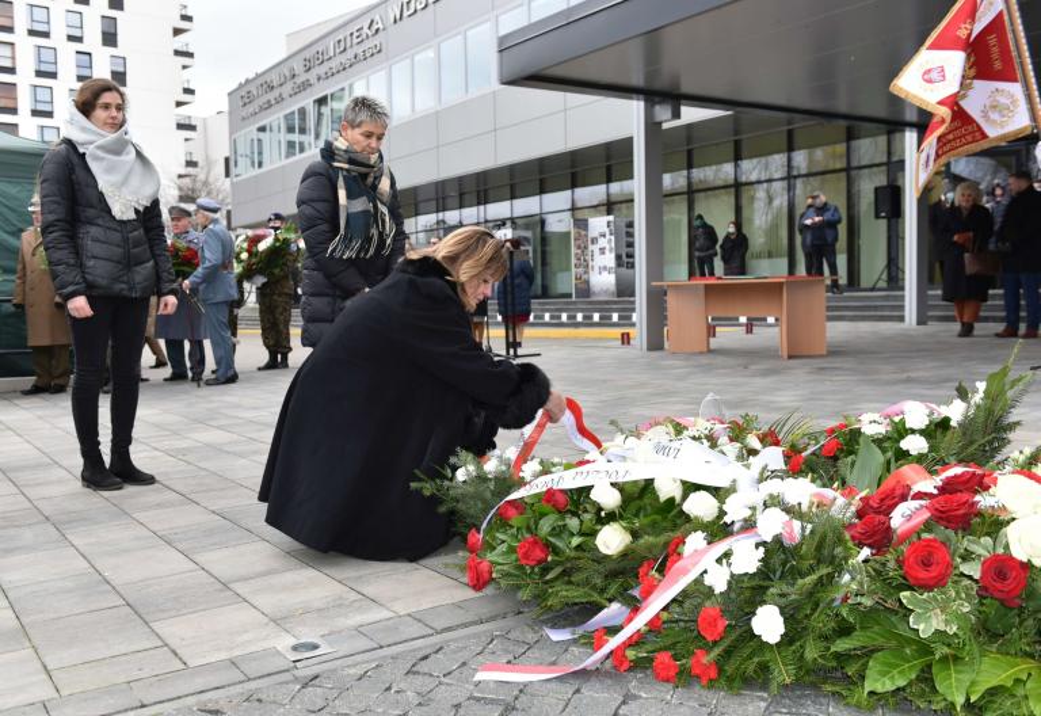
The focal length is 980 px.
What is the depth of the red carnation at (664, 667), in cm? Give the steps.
Edge pixels: (665, 651), (665, 682)
Real size ~ 7.8 cm
Size in pixels = 682 - 651 = 31 px
Depth = focal length * real size / size in pixels = 980 * 7.8 / 31 = 246.6 cm
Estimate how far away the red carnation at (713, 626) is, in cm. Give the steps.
Edge pixels: (712, 606), (712, 642)
Real size ~ 8.7 cm
Size in pixels = 642 - 606 = 36 px
Depth = focal length * real size / size in pixels = 980 * 8.7 / 36 = 236.8 cm
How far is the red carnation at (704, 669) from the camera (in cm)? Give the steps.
Edge pixels: (704, 649), (704, 685)
Real size ~ 8.8 cm
Size in pixels = 685 - 649 = 36 px
Depth = focal length * real size / size in pixels = 980 * 8.8 / 36 = 239.6 cm
